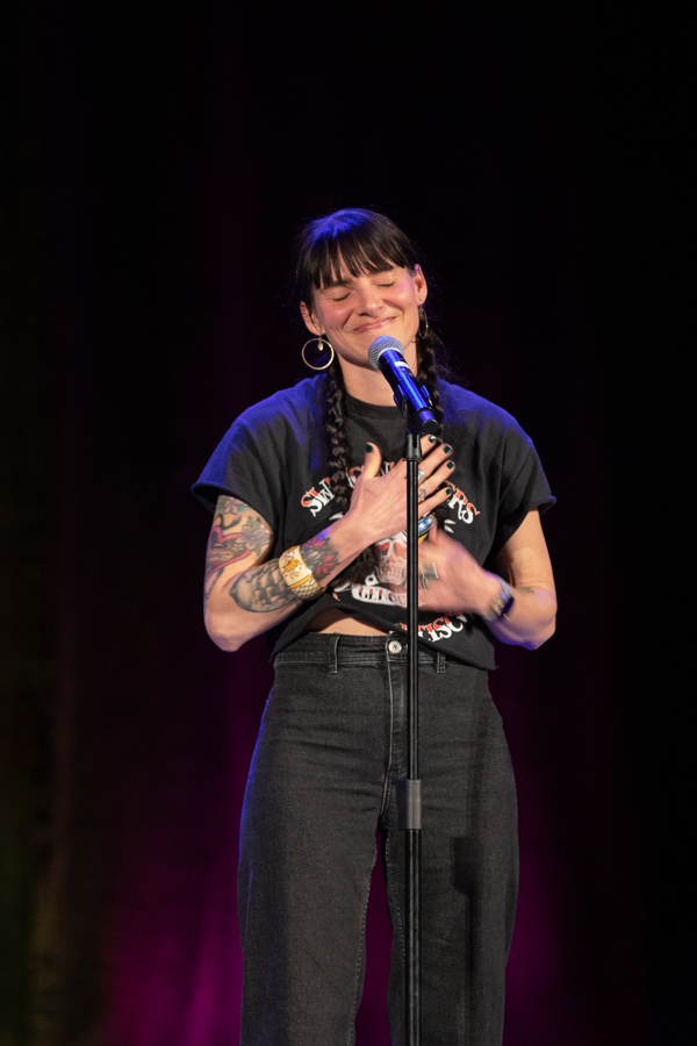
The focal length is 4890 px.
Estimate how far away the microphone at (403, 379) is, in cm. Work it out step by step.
Opposite edges: (377, 338), (433, 434)
Actual span across the line of sight ≈ 17.2 cm
Apparent span = sqrt((433 - 377)^2 + (434 - 338)^2) = 111 px
Depth = focal length * actual span / apparent span = 4890 * 17.2 / 111 = 757.7 cm
